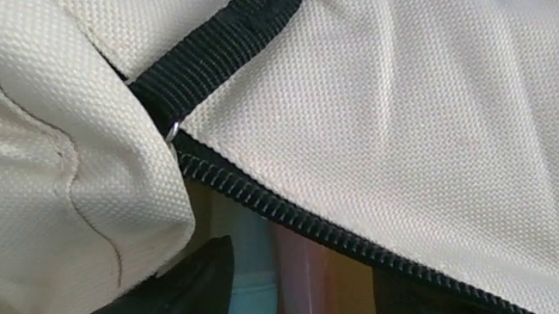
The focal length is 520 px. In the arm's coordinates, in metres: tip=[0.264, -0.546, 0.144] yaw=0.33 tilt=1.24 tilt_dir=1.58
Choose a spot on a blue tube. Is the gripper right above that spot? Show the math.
Blue tube: pixel (246, 312)
Where the gripper would land: (293, 250)
Gap right in the image ≈ -0.010 m
Gap up in the image ≈ -0.017 m
Image right, in the arm's axes = (cos(yaw), sin(yaw)) = (cos(0.33), sin(0.33)) = (0.946, 0.324)
Image up, in the arm's axes = (-sin(yaw), cos(yaw)) = (-0.324, 0.946)
Move = gap right × image right + gap up × image up = -0.010 × (0.946, 0.324) + (-0.017) × (-0.324, 0.946) = (-0.004, -0.019) m
New position = tip + move = (0.264, -0.546) + (-0.004, -0.019) = (0.260, -0.565) m
Length of the move = √((-0.004)² + (-0.019)²) = 0.019 m
Lined up (within 0.02 m)? 0.019 < 0.02, so yes
